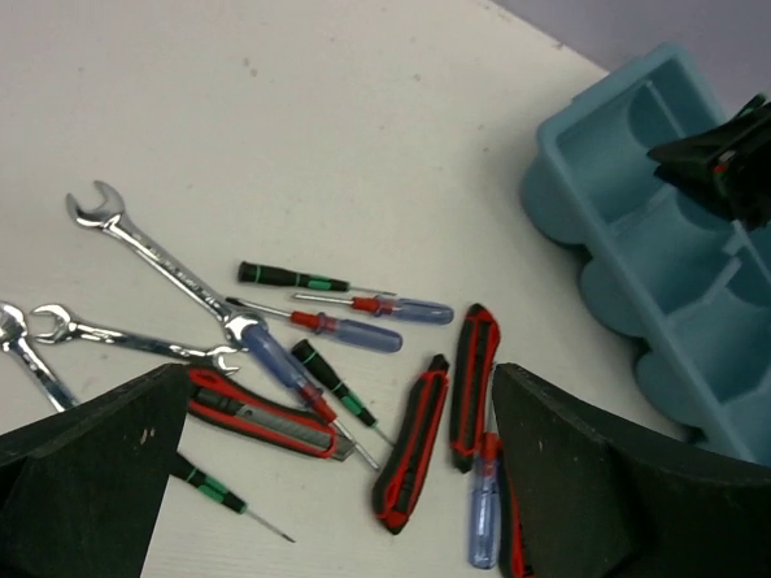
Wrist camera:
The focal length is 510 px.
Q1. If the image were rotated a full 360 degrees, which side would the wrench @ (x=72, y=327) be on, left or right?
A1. Left.

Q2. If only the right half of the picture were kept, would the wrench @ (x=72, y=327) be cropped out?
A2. Yes.

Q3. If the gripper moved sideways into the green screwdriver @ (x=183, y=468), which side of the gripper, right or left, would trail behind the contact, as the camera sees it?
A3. Right.

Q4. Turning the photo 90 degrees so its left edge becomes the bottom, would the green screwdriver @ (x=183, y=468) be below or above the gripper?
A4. Below.

